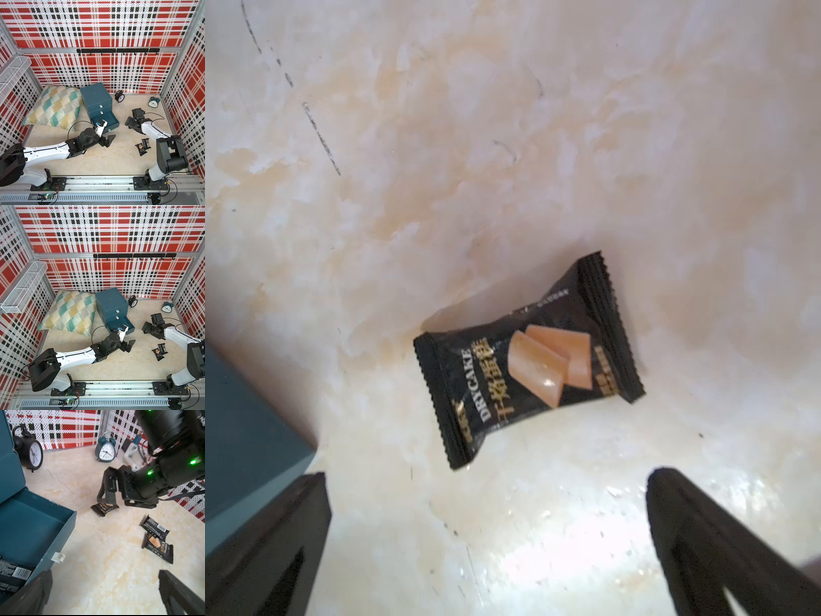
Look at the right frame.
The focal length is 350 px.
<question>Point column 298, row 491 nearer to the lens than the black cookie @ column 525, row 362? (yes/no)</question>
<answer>Yes.</answer>
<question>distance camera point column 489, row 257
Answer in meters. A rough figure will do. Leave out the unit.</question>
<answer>0.15</answer>
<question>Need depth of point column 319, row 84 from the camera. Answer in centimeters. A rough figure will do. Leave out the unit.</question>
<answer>17</answer>
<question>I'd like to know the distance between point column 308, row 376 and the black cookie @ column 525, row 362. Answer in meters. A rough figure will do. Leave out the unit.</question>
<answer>0.12</answer>
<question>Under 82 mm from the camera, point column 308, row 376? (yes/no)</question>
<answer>No.</answer>
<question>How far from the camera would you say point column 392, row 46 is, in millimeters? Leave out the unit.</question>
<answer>161</answer>
